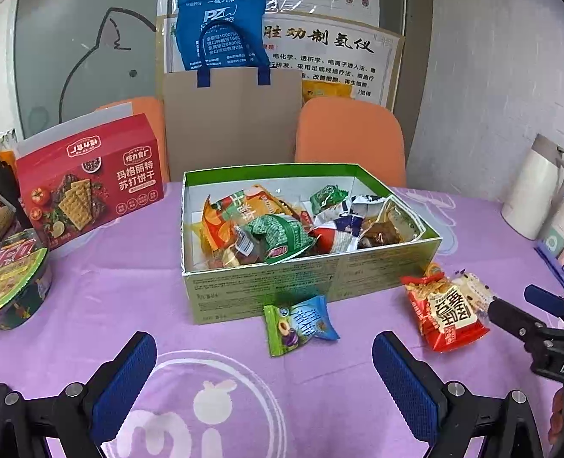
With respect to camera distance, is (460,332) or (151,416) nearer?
(151,416)

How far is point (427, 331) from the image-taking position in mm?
218

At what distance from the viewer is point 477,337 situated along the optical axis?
19.7cm

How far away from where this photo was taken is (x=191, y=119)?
0.71 metres

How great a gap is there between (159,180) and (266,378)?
0.35 metres

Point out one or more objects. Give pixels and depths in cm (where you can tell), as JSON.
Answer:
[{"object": "purple tablecloth", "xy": [221, 406], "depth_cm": 16.5}, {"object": "white thermos", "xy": [534, 189]}, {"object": "red cracker box", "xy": [89, 181], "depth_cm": 30.2}, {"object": "small green-blue packet", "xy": [300, 324], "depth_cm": 21.4}, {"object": "green open box", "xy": [263, 289], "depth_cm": 22.1}, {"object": "noodle bowl", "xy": [8, 285]}]

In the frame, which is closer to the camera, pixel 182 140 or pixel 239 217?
pixel 239 217

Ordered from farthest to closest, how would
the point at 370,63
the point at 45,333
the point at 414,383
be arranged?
the point at 370,63 > the point at 45,333 > the point at 414,383

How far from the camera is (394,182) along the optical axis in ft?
2.55

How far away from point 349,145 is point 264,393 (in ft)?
2.29

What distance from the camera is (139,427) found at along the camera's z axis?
136mm

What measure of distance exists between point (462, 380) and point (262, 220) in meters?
0.26

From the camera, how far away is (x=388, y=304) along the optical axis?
0.27 m

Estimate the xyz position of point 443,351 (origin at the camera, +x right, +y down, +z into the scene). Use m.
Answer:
(0.159, 0.112, 0.198)

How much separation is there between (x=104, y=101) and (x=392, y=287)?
4.038ft

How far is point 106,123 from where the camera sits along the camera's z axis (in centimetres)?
31.8

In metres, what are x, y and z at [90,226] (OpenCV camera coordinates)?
(-0.296, -0.013, 0.329)

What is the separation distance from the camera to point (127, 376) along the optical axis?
6.9cm
